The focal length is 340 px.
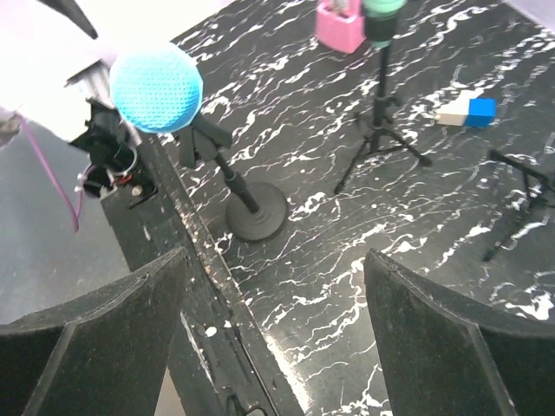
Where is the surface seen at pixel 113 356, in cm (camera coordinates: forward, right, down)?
(8.3, -4.1, 3.6)

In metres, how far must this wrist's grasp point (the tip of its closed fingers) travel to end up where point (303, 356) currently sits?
0.395

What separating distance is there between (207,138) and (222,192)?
0.324 meters

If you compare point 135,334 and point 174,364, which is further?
point 174,364

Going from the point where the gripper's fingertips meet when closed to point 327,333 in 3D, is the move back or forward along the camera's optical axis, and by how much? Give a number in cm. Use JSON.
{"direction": "forward", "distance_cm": 34.8}

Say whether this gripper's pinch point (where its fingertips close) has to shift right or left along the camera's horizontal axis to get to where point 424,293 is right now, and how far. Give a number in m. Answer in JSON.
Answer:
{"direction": "right", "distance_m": 0.042}

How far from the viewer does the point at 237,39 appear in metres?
0.745

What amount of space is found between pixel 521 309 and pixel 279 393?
35.4cm

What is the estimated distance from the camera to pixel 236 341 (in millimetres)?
523

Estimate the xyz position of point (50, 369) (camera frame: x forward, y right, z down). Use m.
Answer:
(0.060, -0.041, 0.028)

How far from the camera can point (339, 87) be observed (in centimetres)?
64.6

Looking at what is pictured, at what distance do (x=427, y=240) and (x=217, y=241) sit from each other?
340 mm

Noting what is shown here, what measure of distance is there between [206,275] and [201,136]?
33.2 centimetres

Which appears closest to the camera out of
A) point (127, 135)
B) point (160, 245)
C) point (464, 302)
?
point (464, 302)

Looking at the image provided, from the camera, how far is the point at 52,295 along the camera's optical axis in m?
0.612

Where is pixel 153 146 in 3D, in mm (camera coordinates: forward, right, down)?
(692, -255, -134)

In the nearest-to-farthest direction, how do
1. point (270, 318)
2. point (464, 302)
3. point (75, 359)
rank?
1. point (75, 359)
2. point (464, 302)
3. point (270, 318)

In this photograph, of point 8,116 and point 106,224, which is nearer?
point 106,224

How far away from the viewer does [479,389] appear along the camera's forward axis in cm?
6.4

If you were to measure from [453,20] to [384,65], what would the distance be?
39.7 centimetres

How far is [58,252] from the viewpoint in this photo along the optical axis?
64.3 centimetres

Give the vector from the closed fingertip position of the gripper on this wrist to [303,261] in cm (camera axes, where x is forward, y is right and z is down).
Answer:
(39.3, 4.1, 6.0)

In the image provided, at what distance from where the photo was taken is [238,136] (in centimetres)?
65.2

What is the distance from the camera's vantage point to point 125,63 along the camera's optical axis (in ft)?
0.579

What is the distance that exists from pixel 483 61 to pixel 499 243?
339 mm

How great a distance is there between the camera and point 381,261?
0.412 feet

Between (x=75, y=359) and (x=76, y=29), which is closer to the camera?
(x=75, y=359)
